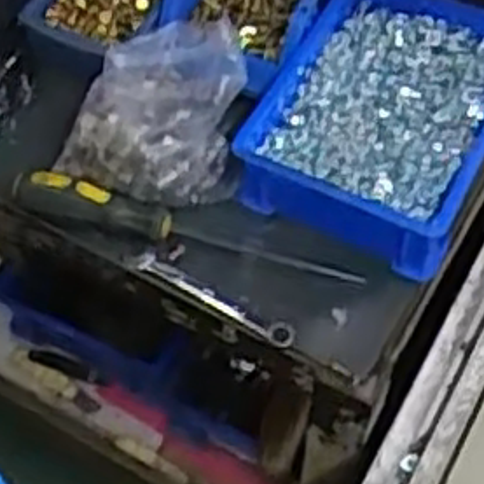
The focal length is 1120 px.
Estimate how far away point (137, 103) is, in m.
0.757
